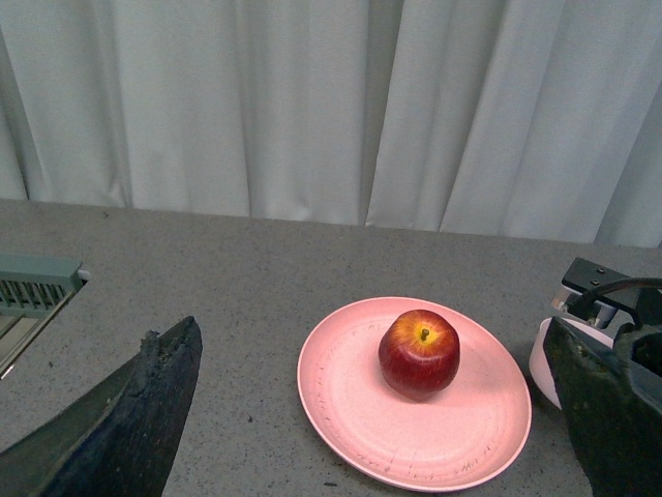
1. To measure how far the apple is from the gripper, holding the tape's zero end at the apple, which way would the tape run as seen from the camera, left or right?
left
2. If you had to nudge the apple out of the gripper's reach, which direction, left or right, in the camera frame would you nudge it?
right
